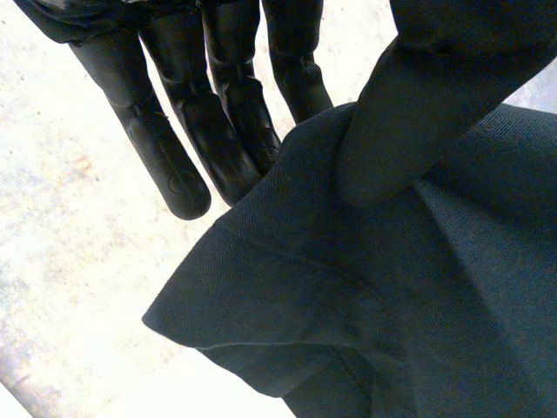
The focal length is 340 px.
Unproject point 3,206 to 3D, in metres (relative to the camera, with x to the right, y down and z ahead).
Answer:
(-0.481, -0.009, 0.589)

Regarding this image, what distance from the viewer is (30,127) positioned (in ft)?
1.95

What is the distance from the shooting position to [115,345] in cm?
66.0

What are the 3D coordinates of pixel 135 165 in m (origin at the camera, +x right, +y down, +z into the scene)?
(-0.277, -0.090, 0.654)

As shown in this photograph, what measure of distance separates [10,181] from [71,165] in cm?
10.0

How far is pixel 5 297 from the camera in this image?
59.8cm

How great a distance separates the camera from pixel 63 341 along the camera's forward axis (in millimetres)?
631

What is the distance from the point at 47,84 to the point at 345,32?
24.52 inches

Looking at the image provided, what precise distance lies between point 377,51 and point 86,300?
83.0cm

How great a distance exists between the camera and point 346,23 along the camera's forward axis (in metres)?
0.78

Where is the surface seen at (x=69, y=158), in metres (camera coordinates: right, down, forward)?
(-0.383, -0.097, 0.618)

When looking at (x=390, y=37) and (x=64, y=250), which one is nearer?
(x=64, y=250)

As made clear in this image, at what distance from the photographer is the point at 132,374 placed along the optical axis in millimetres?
672

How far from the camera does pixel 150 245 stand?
0.67 m

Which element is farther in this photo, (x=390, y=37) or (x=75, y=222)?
(x=390, y=37)

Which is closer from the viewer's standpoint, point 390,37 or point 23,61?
point 23,61

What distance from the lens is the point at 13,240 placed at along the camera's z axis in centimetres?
59.7

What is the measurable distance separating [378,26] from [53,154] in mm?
753

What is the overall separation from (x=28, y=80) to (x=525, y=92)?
47.65 inches

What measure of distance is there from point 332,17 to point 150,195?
56.3 cm

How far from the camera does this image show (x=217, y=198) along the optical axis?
70.7 cm
